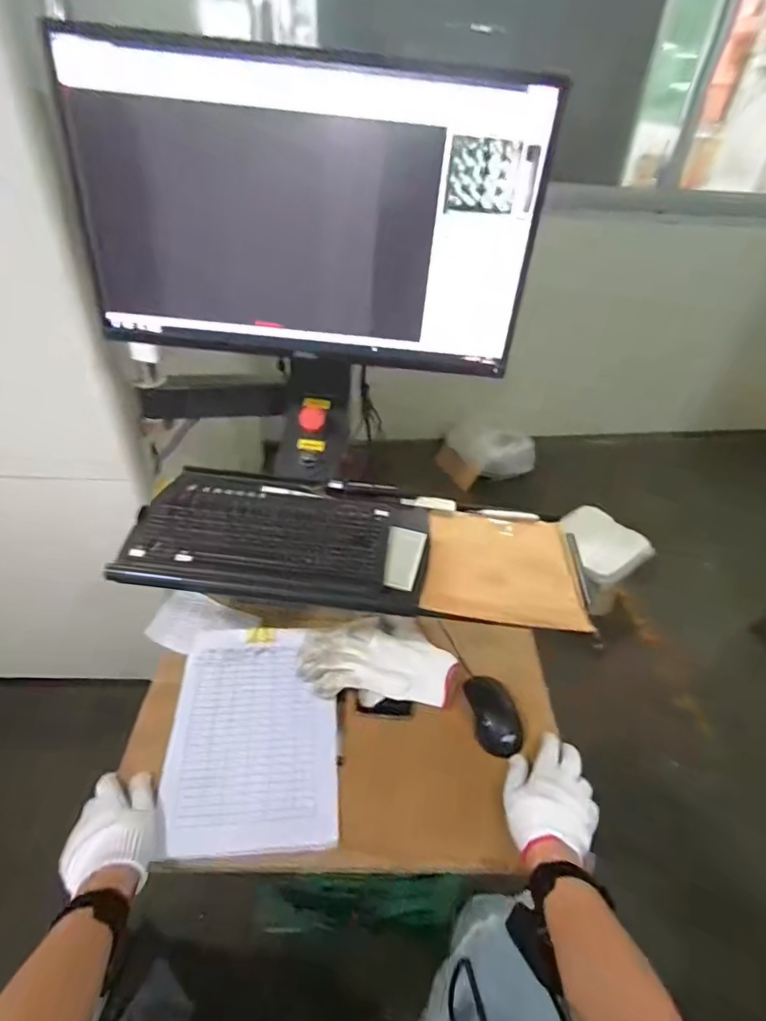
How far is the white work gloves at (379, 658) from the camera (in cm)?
76.6
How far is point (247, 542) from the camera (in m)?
0.678
